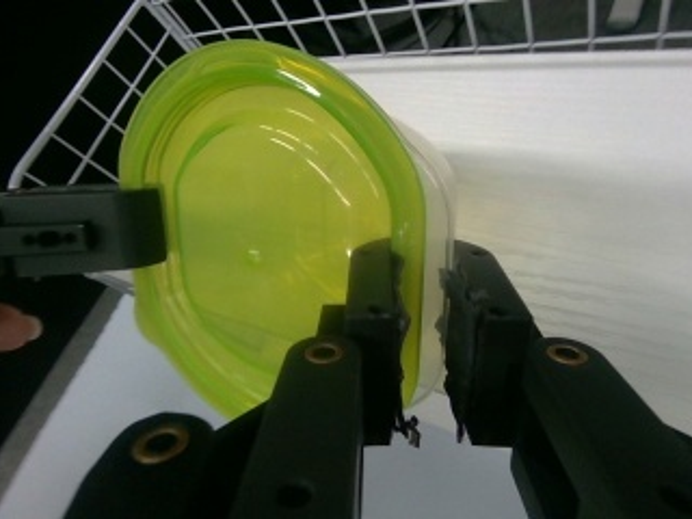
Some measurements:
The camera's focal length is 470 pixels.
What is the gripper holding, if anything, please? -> A plastic container with a green lid
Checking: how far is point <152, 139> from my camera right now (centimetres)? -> Roughly 14.6 centimetres
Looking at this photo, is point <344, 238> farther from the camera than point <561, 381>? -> Yes
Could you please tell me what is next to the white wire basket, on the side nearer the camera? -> A green-lidded plastic container
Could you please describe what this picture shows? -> A black gripper holds a clear plastic container with a translucent green lid above a white surface, with a white wire basket behind it.
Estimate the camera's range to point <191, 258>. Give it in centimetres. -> Roughly 15.9 centimetres
